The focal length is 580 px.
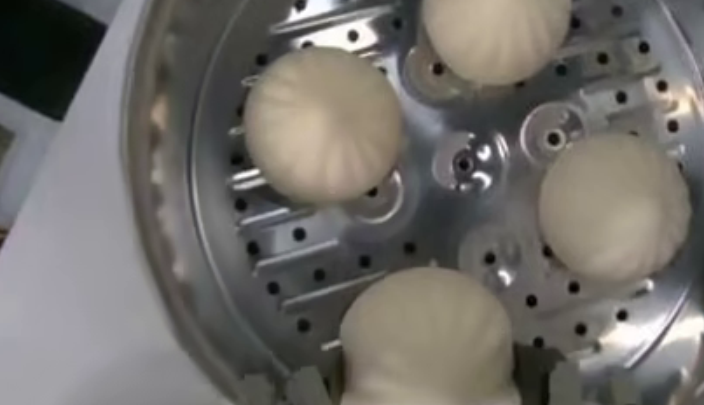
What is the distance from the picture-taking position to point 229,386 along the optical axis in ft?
0.745

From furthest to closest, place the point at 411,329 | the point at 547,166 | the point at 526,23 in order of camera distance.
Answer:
the point at 547,166 > the point at 526,23 > the point at 411,329

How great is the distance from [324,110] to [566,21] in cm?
12.2

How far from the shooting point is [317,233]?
301 mm

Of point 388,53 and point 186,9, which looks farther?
point 388,53

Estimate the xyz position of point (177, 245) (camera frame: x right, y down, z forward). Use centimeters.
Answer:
(-7.4, 1.9, 25.5)

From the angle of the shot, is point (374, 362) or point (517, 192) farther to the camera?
point (517, 192)

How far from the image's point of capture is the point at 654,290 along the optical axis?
28.1cm

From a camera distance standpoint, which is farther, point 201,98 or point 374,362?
point 201,98

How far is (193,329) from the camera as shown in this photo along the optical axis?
0.230 metres

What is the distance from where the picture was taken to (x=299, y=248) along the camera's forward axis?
0.301 meters

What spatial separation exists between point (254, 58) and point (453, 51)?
105 mm

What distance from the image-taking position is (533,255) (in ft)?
0.959

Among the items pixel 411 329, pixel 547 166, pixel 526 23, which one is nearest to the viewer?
pixel 411 329

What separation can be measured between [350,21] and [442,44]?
62mm

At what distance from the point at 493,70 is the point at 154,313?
0.320 metres

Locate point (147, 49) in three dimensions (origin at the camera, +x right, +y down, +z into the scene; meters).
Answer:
(-0.080, -0.060, 0.241)

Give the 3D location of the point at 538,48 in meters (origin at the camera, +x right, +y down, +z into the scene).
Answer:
(0.087, -0.072, 0.263)

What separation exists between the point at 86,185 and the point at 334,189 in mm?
273

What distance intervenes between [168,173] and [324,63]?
3.33 inches

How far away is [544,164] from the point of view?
0.957 ft

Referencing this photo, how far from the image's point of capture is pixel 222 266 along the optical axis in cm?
29.5

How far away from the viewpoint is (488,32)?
0.259m
